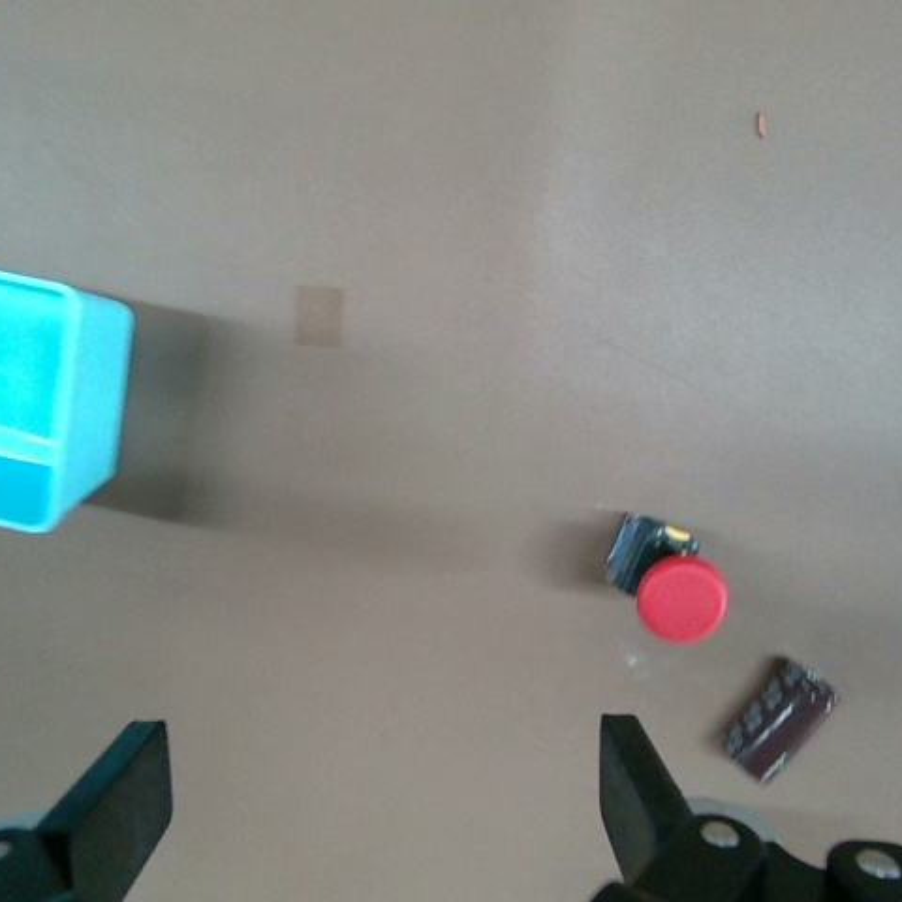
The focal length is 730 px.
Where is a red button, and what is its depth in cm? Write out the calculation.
Pixel: (681, 592)
Edge pixels: (637, 599), (726, 599)
Size in pixels = 726 − 637 = 89 px
Physical size ≈ 3.7 cm
Depth = focal length × physical size / size in pixels = 730 × 3.7 / 89 = 30.3 cm
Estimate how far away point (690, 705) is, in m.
0.401
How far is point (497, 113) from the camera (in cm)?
34.5
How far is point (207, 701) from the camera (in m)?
0.407
